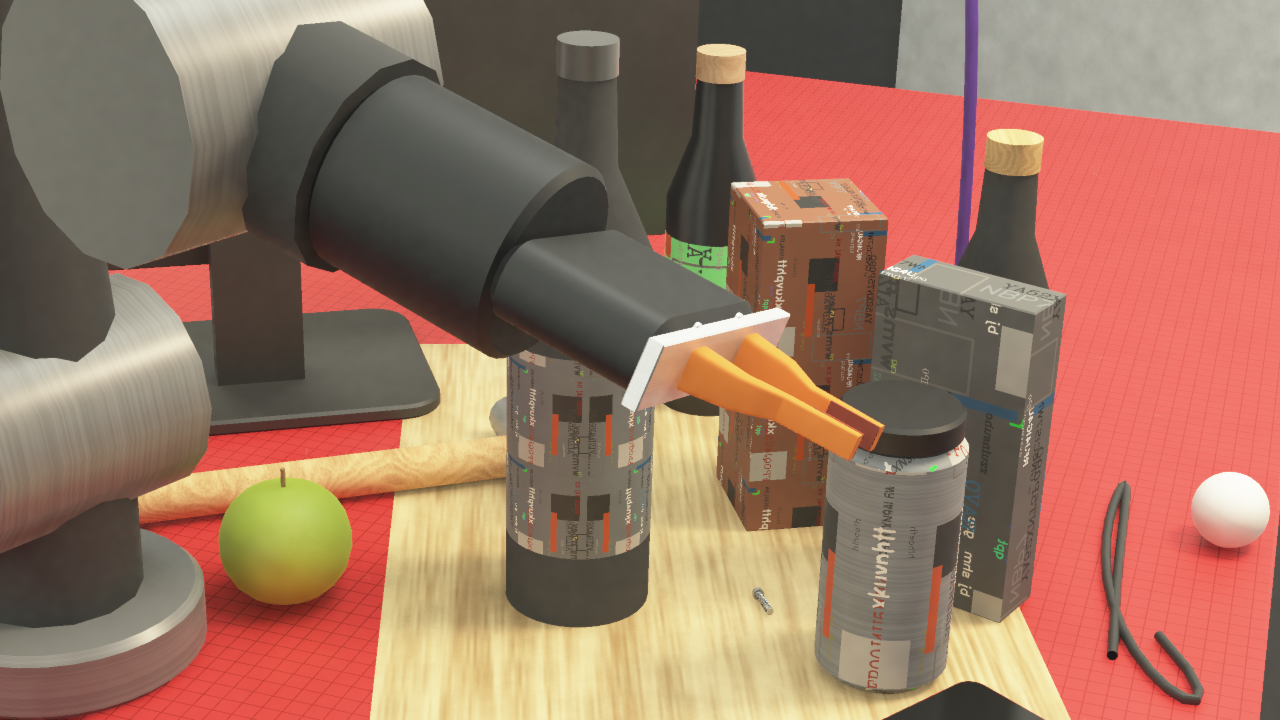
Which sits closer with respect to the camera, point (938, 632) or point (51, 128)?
point (51, 128)

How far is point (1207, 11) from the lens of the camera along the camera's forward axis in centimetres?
377.0

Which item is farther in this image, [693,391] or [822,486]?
[822,486]

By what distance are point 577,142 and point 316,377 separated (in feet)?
1.31

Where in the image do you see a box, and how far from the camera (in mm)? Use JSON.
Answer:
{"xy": [827, 331], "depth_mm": 1115}

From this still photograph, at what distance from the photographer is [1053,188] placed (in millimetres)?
1754

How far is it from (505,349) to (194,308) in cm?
79.1

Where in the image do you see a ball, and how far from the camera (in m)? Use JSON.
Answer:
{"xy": [1230, 510], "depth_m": 1.132}

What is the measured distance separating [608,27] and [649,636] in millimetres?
436

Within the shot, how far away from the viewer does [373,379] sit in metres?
1.31

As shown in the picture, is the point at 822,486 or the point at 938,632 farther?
the point at 822,486

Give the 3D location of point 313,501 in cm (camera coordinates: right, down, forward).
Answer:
(-16.8, 7.3, 104.5)

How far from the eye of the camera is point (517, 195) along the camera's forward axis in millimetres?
667

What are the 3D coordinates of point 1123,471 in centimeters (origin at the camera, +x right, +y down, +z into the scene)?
(29.6, 6.8, 124.3)

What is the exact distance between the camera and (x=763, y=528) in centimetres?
115.6

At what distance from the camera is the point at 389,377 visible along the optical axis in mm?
1314

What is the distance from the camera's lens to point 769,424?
44.49 inches

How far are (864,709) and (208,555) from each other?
0.37 meters

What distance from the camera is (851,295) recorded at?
110.9 centimetres
